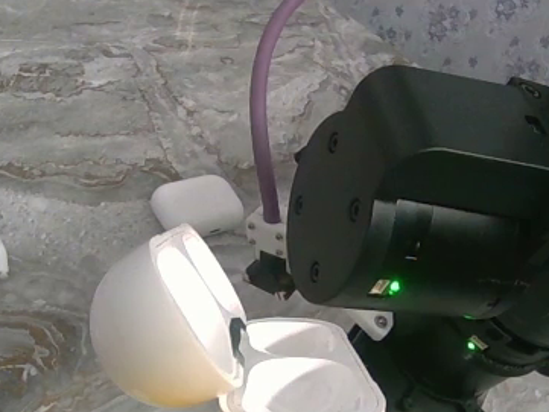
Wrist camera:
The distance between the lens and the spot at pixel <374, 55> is 27 in.
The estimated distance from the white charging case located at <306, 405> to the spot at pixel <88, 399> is 10 in.
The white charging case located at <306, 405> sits 3 in from the camera.
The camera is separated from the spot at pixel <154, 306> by 3 in.
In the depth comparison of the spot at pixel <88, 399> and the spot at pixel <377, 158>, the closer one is the spot at pixel <377, 158>.
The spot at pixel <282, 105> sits 22 in from the camera.
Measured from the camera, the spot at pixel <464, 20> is 28 in away.
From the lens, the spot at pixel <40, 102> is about 18 in away.
